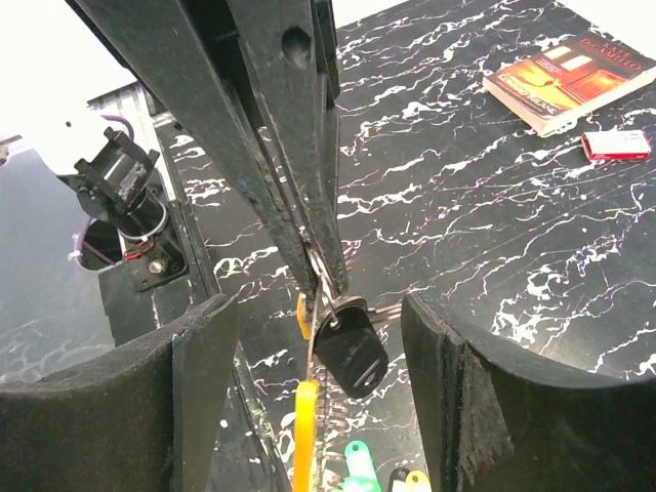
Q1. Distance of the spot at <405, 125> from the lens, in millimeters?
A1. 583 millimeters.

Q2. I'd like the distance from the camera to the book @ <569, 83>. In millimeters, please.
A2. 559 millimeters.

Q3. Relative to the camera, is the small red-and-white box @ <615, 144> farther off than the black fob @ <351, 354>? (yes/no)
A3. Yes.

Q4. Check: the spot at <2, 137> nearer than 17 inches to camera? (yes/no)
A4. No.

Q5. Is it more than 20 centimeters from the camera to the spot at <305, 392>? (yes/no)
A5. No.

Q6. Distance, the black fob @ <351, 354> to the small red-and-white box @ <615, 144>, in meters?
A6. 0.546 meters.

